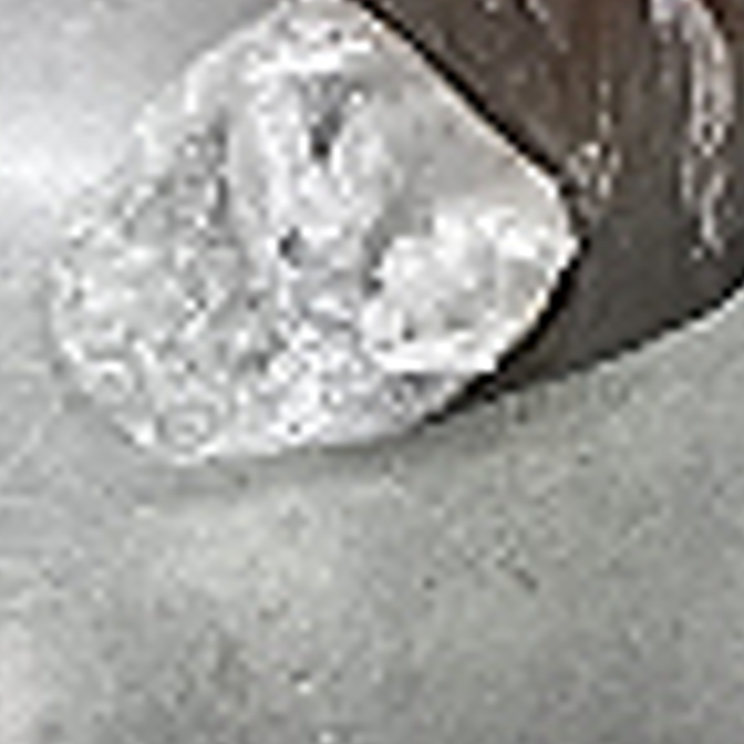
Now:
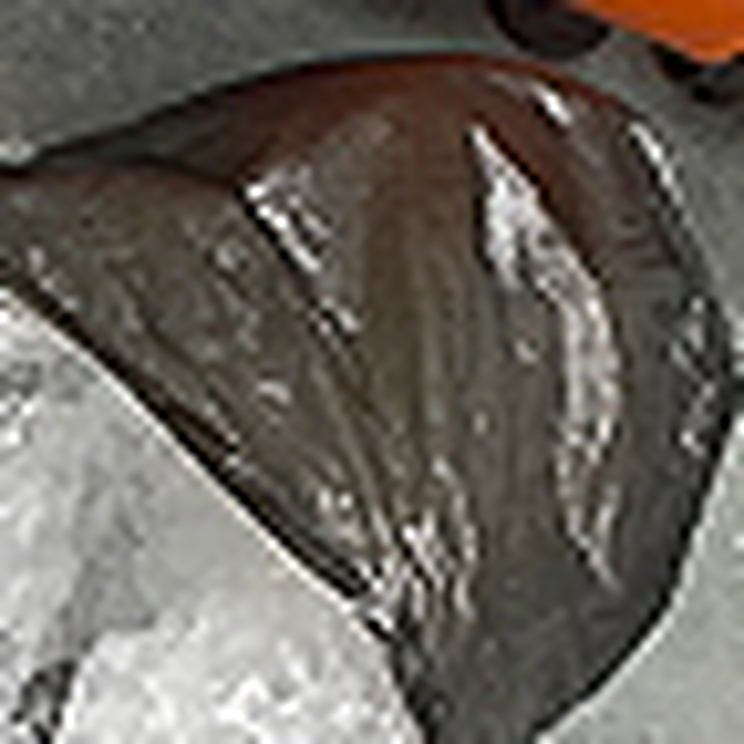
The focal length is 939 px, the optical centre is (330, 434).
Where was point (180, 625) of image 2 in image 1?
[455, 203]
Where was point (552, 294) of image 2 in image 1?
[688, 39]
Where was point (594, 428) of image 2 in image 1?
[709, 132]
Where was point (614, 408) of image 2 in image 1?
[727, 121]
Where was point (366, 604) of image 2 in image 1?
[556, 177]
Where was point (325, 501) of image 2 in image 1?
[539, 127]
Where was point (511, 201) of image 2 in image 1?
out of view
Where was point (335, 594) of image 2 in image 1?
[540, 177]
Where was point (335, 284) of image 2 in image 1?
[552, 22]
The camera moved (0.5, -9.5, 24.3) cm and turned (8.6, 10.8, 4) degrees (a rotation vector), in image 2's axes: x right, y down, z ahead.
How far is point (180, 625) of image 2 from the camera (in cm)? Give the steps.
Match in image 1: (455, 203)
Lens distortion: small
Without the rotation = (455, 203) rotated by (-8.6, -10.8, -4) degrees = (265, 348)
Shift in y = 348 - 625 = -277 px
Pixels from centre = 348 - 434 = -86 px
Depth = (focal length * move down - pixels from centre * move ahead) / shift = (939 * (-9.5) - (-86) * 24.3) / (-277) = (-8920.5 - (-2089.8)) / (-277) = -6830.7 / (-277) = 24.7 cm
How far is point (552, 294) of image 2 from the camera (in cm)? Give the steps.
Match in image 1: (688, 39)
Lens distortion: small
Without the rotation = (688, 39) rotated by (-8.6, -10.8, -4) degrees = (464, 195)
Shift in y = 195 - 294 = -99 px
Pixels from centre = 195 - 434 = -239 px
Depth = (focal length * move down - pixels from centre * move ahead) / shift = (939 * (-9.5) - (-239) * 24.3) / (-99) = (-8920.5 - (-5807.7)) / (-99) = -3112.8 / (-99) = 31.4 cm
